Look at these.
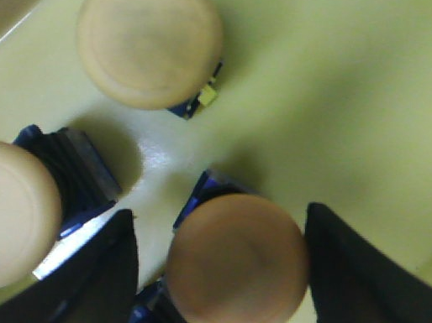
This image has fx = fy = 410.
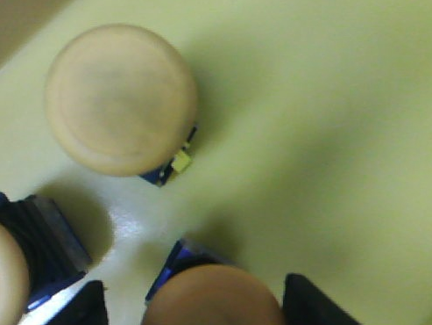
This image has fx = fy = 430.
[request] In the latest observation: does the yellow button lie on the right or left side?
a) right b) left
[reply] b
